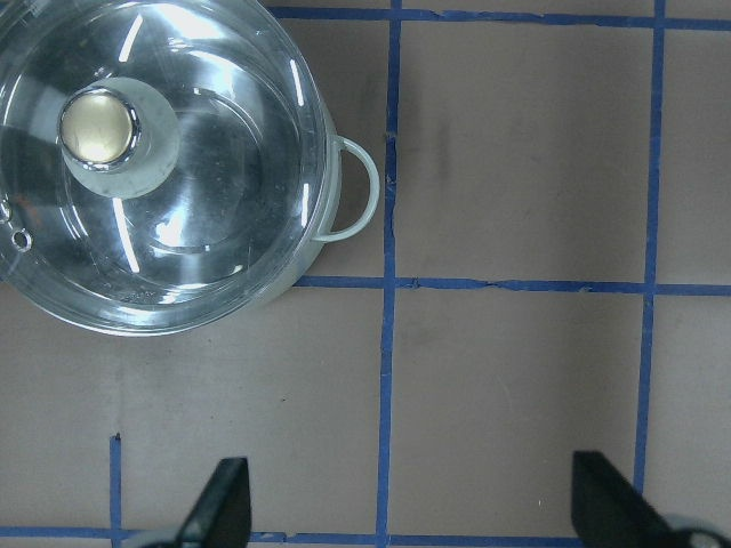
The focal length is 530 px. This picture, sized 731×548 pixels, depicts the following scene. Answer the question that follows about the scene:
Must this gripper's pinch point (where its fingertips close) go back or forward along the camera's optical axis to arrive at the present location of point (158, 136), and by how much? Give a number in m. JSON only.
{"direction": "forward", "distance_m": 0.142}

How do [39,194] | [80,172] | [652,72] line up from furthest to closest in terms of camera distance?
1. [652,72]
2. [39,194]
3. [80,172]

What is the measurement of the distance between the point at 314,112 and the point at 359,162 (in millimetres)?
135

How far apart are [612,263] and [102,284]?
42.0 cm

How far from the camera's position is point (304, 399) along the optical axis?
1.580ft

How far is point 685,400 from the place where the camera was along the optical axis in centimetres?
48.5

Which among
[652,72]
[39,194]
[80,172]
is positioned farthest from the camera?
[652,72]

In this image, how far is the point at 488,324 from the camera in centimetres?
48.0

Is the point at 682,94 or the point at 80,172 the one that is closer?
the point at 80,172

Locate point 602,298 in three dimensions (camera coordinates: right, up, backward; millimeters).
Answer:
(212, -22, -480)

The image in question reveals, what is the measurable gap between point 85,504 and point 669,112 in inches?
25.08

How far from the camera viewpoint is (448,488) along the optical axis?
486 mm

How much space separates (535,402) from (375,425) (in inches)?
5.79

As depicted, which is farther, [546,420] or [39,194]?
[546,420]

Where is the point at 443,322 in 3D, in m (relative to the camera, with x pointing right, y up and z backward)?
(0.068, -0.044, -0.480)

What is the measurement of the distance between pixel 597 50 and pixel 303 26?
0.262 metres

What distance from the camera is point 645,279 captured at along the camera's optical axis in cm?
48.0

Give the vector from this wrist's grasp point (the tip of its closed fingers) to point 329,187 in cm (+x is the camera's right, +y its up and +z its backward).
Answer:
(-3.7, 11.5, -19.0)

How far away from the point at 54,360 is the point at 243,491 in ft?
1.382

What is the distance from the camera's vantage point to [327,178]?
0.347 meters

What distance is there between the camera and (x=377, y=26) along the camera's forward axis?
0.467m

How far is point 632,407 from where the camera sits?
1.592ft

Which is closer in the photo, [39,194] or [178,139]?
[178,139]

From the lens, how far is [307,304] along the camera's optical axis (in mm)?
478

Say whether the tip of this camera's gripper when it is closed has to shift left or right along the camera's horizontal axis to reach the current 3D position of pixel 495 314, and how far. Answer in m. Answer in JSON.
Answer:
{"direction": "right", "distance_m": 0.103}

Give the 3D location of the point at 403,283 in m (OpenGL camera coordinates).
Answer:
(0.032, -0.009, -0.478)

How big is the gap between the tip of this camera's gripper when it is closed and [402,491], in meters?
0.356
